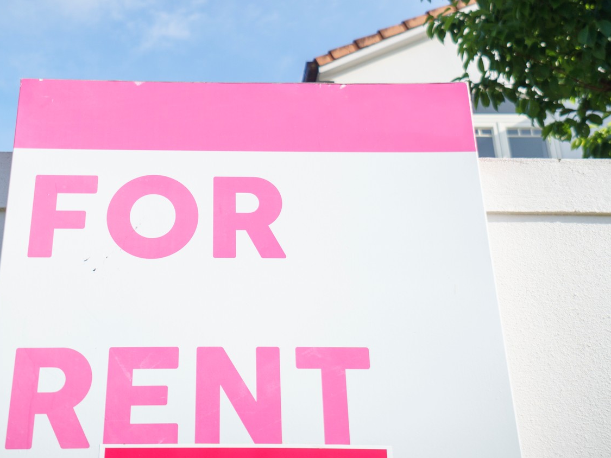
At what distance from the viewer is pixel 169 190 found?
7.90ft

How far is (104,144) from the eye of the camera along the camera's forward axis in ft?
7.95

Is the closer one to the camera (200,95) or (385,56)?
(200,95)

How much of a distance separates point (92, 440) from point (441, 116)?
172cm

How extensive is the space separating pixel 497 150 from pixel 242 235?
8471 millimetres

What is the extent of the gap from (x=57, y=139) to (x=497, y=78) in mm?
3700

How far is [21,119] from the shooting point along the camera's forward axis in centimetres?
240

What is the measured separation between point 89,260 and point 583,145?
500 centimetres

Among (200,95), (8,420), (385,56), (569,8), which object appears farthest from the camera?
(385,56)

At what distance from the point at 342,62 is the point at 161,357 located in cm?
919

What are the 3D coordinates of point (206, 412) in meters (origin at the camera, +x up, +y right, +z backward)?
(-0.61, -0.33, -2.20)

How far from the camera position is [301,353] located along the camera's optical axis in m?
2.27

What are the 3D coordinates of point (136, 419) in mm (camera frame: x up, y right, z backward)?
(-624, -557, -2166)

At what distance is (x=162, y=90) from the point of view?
249 centimetres

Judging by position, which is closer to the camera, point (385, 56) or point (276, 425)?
point (276, 425)

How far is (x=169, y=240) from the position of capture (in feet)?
7.73

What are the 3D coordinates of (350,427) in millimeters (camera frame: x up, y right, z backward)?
(-655, 145, -2222)

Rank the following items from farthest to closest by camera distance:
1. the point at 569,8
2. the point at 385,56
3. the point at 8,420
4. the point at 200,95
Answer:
the point at 385,56, the point at 569,8, the point at 200,95, the point at 8,420

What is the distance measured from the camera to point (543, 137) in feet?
17.6

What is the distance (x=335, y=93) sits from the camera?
2.58 meters

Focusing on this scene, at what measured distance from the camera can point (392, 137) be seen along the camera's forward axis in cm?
254

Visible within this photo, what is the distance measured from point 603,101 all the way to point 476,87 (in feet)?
3.02

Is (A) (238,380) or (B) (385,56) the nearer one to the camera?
(A) (238,380)
